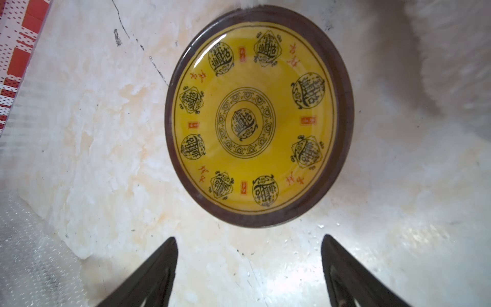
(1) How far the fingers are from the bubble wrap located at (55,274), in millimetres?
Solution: around 413 mm
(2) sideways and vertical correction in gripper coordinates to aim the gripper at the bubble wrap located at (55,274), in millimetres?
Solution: left: 330 mm, down: 221 mm
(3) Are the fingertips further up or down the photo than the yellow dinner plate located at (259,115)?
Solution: down
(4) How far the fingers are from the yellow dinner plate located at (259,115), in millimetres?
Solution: around 90 mm
